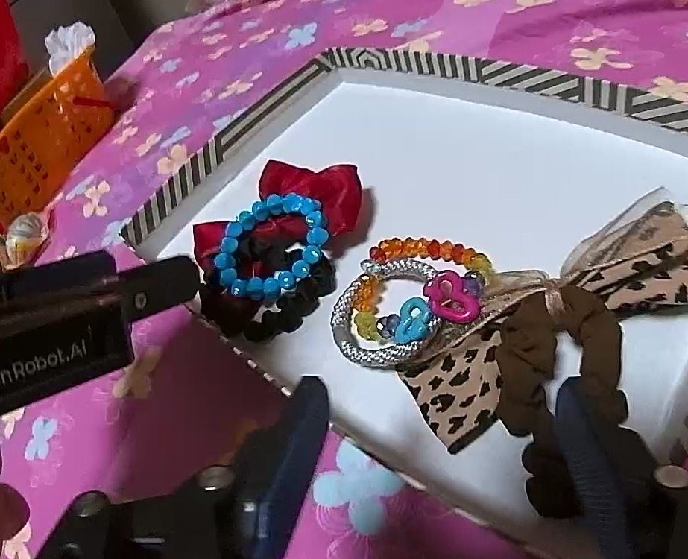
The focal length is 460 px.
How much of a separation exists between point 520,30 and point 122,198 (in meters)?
0.388

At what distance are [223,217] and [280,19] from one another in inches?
16.89

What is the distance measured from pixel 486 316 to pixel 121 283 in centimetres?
13.4

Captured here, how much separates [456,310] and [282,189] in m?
0.140

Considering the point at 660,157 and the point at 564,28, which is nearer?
the point at 660,157

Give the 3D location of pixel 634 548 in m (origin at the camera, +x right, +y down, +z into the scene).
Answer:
(0.045, 0.045, 0.055)

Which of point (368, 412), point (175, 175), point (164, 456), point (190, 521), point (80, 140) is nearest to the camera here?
point (190, 521)

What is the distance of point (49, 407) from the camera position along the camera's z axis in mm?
274

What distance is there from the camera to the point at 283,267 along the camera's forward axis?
238mm

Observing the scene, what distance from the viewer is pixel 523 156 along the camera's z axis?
9.62 inches

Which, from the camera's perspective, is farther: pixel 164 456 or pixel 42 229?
pixel 42 229

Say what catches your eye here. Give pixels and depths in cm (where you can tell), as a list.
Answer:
- black scrunchie [288,315]: 22.6 cm
- brown scrunchie [580,338]: 14.7 cm
- silver rope bangle [367,349]

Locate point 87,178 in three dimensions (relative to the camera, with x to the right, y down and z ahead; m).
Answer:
(-0.313, -0.115, 0.482)

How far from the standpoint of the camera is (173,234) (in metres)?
0.318

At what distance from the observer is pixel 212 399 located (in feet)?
0.740

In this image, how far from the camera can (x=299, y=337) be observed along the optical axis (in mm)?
226

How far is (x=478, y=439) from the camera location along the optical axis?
0.536 feet

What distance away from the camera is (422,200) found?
252mm
